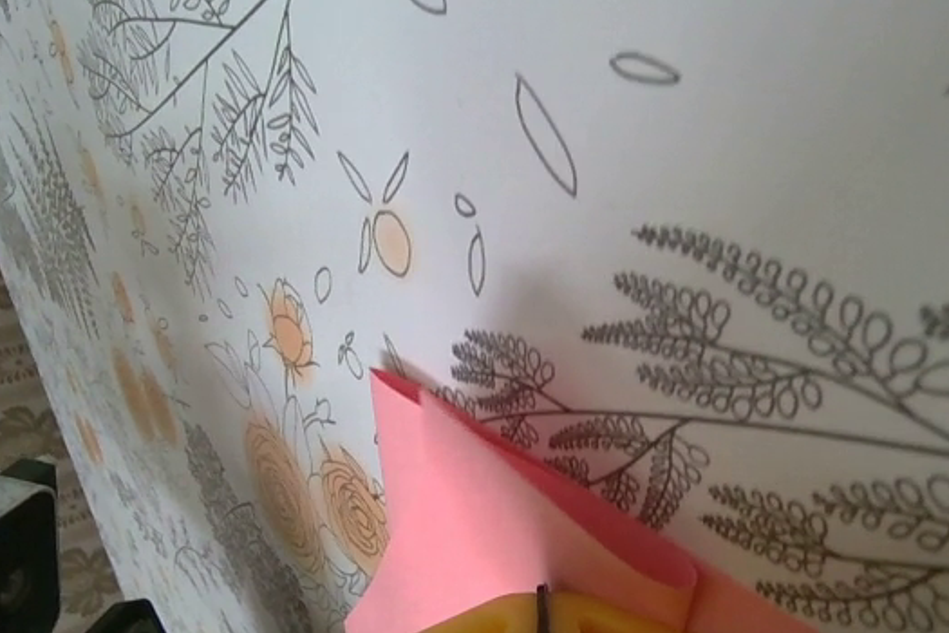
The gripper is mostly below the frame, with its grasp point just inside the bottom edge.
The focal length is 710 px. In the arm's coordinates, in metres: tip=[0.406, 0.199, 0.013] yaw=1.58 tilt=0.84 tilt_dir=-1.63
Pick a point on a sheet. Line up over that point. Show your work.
Sheet: at (467, 527)
Where the gripper would land: (558, 613)
Offset right in the image ~ -0.017 m
Offset up in the image ~ 0.006 m
Image right, in the arm's axes = (cos(yaw), sin(yaw)) = (cos(1.58), sin(1.58)) = (-0.009, 1.000)
Image up, in the arm's axes = (-sin(yaw), cos(yaw)) = (-1.000, -0.009)
Move = offset right * image right + offset up * image up = -0.017 * (-0.009, 1.000) + 0.006 * (-1.000, -0.009) = (-0.006, -0.017) m
Target = tip + move = (0.406, 0.199) + (-0.006, -0.017) = (0.400, 0.182) m
Length of the move = sqrt((-0.006)**2 + (-0.017)**2) = 0.018 m
Already lined up (within 0.02 m)? 0.018 < 0.02, so yes
